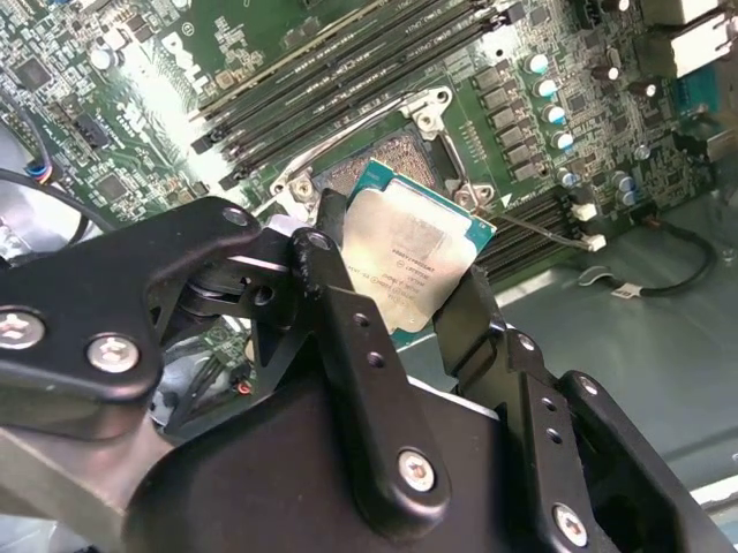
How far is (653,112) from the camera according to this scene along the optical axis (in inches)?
9.14

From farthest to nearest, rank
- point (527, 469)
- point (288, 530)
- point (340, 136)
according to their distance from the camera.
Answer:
point (340, 136) → point (527, 469) → point (288, 530)

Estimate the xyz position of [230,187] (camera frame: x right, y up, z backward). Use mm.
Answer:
(-72, 46, -239)

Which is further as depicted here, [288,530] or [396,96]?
[396,96]

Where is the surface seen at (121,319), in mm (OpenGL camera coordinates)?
(-35, -7, -65)

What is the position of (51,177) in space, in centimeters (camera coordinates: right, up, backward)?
(-16.2, 4.9, -23.1)

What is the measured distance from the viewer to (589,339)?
8.72 inches

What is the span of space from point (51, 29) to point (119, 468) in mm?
225

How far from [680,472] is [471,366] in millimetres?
96

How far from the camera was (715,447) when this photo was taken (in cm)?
15.8

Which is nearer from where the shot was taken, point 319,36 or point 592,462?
point 592,462

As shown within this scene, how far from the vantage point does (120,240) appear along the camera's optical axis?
8.0 centimetres

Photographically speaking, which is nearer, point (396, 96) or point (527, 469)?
point (527, 469)

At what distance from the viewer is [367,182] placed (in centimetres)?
13.3

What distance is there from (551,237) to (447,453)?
0.208 meters

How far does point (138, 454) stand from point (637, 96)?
262 millimetres

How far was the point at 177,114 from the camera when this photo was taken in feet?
0.725

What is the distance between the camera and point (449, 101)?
22.3 cm

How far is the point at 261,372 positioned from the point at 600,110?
0.714 ft

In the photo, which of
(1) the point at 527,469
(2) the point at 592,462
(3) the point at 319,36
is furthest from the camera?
(3) the point at 319,36

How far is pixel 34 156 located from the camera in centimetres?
22.9

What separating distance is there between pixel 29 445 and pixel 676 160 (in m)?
0.294

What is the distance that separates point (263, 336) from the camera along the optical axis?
10.9 cm
